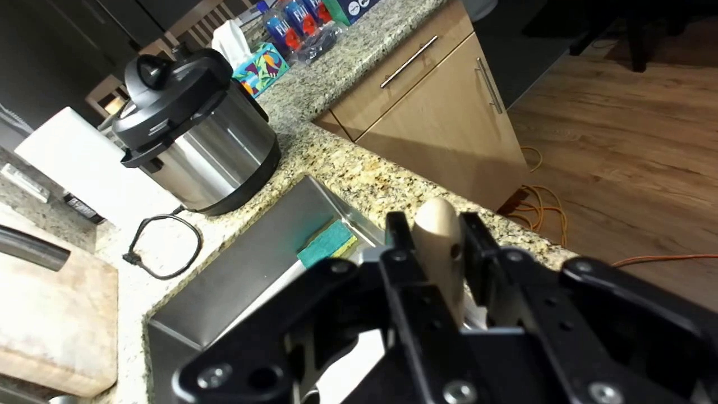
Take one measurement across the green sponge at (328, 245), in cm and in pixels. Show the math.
Physical span ≈ 11.4 cm
Endpoints: (304, 267), (348, 227)
Apparent span = √((348 − 304)² + (267 − 227)²) = 59 px
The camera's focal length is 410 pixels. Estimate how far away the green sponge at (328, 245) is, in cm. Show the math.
Distance from the camera = focal length × physical span ÷ apparent span = 410 × 11.4 ÷ 59 = 79.2 cm
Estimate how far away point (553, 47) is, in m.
1.989
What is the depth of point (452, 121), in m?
1.198
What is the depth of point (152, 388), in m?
0.604
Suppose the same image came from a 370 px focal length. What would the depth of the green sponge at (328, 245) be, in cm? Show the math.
Distance from the camera = focal length × physical span ÷ apparent span = 370 × 11.4 ÷ 59 = 71.5 cm
